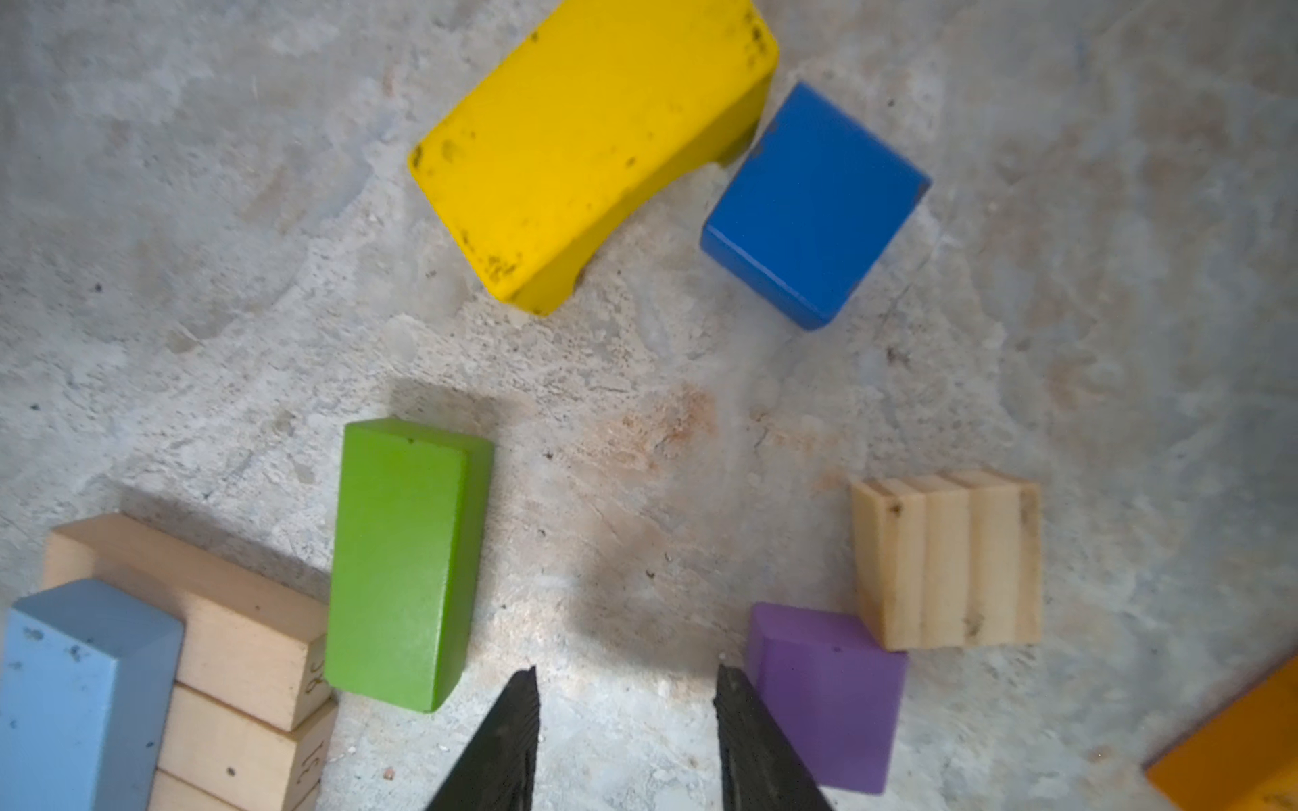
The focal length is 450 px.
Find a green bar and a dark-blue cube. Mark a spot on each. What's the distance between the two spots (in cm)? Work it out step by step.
Green bar: pixel (416, 471), depth ~ 9.9 cm
Dark-blue cube: pixel (822, 195), depth ~ 8.2 cm
Difference in the image plane ~ 9.4 cm
Depth difference = 9.9 - 8.2 = 1.7 cm
Distance = sqrt(difference in the image plane**2 + depth difference**2) = sqrt(9.4**2 + 1.7**2) = 9.6 cm
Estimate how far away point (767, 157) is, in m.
0.083
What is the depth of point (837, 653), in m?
0.093
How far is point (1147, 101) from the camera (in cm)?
8.8
